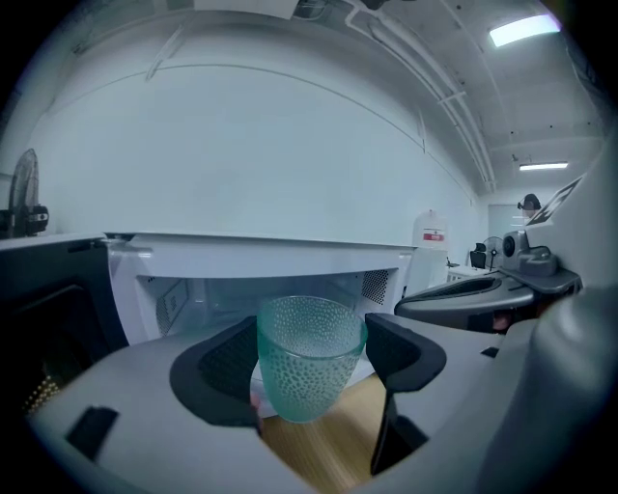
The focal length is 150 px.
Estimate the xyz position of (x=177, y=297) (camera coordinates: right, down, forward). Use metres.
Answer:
(-0.218, 0.084, 0.184)

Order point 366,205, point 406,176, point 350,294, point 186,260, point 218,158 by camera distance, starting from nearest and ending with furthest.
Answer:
1. point 186,260
2. point 350,294
3. point 218,158
4. point 366,205
5. point 406,176

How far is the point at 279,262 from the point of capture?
0.108 m

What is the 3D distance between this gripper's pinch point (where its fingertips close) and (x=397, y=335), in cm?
6.6

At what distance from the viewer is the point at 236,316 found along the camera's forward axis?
299 mm

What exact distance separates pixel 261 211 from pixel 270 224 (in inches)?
3.19

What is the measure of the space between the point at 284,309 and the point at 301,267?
35mm

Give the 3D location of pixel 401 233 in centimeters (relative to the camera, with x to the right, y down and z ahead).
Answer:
(77.8, -11.6, 112.0)

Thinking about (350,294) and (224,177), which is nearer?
(350,294)

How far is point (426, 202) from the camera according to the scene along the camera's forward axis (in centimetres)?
125.7

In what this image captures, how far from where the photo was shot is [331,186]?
33.23 inches

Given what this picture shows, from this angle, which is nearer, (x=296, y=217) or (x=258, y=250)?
(x=258, y=250)

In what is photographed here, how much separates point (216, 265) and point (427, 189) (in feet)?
6.161

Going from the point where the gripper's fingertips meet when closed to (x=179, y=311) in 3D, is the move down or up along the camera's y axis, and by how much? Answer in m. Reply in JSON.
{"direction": "down", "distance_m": 0.055}

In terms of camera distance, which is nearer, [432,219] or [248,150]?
[248,150]

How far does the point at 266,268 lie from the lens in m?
0.104

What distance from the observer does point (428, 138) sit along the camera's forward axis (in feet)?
4.171

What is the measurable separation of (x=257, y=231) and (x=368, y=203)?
75.5cm

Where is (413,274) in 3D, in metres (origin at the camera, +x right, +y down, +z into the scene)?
(0.160, 0.043, 0.194)

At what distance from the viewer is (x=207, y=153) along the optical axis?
1.858ft

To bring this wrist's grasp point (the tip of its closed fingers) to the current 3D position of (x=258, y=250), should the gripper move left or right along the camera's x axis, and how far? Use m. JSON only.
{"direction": "left", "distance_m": 0.044}

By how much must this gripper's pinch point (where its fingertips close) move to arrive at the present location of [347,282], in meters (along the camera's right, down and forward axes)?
(0.066, 0.017, 0.169)

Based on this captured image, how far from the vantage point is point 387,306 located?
195 mm

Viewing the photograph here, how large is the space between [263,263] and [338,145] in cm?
102.4

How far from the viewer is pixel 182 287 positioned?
211 mm

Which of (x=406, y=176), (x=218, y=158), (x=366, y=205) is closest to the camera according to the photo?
(x=218, y=158)

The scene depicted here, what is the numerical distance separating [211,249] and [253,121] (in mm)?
918
